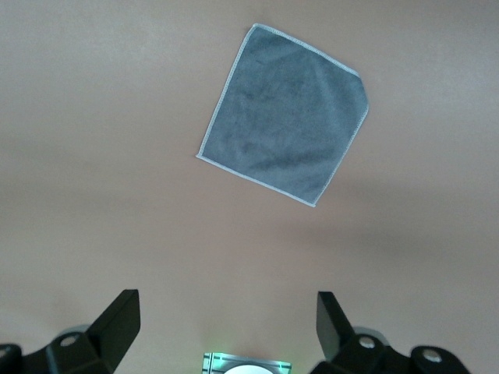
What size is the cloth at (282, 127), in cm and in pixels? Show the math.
Real span ≈ 24.0 cm
Edge pixels: (258, 182), (317, 50)
Span in pixels = √((317 - 258)² + (182 - 50)²) = 145 px
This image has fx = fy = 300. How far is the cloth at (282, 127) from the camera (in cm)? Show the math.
Distance = focal length · real span / span in pixels = 300 · 24.0 / 145 = 49.7 cm
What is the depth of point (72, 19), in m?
0.477
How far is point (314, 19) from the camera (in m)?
0.470
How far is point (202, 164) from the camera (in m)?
0.539
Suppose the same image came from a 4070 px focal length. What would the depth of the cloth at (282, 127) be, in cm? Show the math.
Distance = focal length · real span / span in pixels = 4070 · 24.0 / 145 = 673.7 cm
